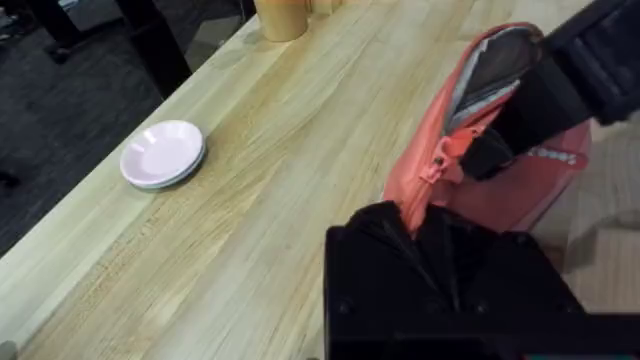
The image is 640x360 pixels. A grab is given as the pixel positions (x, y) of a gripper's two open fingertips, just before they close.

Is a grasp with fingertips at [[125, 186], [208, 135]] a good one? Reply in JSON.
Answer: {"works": true}

